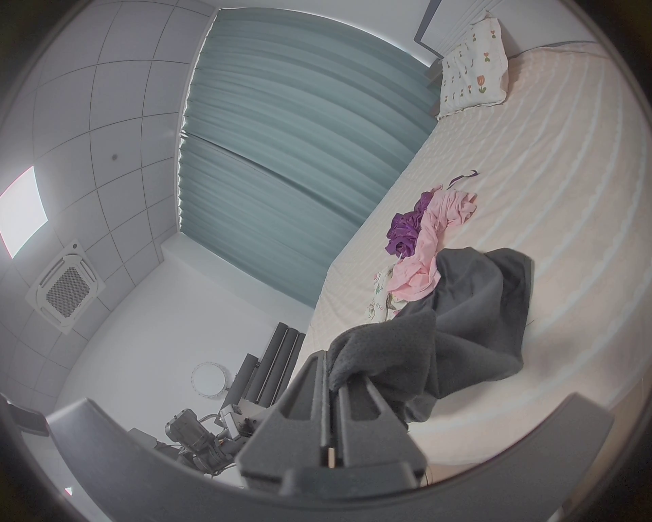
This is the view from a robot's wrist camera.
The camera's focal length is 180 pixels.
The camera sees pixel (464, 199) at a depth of 0.38 metres.
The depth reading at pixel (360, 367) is 0.07 metres.
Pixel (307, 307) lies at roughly 2.91 metres from the camera.
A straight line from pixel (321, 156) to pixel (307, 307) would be 2.26 metres long.
